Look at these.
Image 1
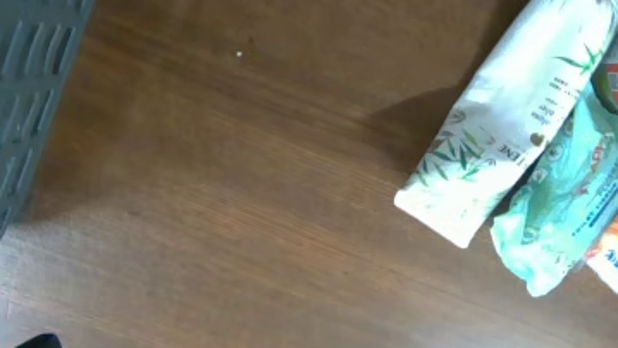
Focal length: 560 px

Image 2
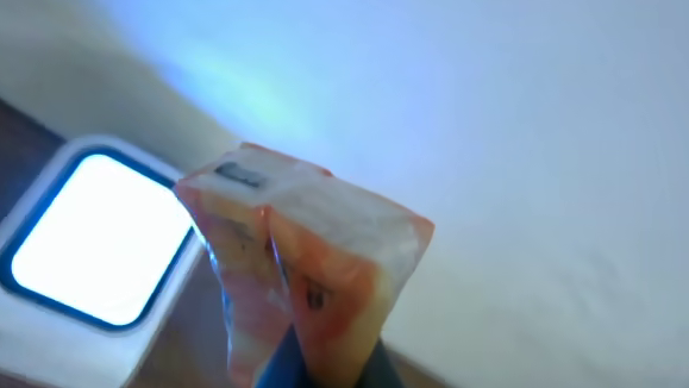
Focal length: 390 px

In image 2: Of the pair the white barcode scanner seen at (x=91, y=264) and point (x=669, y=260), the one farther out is point (x=669, y=260).
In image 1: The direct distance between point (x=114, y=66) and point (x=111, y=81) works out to 10 mm.
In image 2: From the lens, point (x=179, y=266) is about 209 mm away.
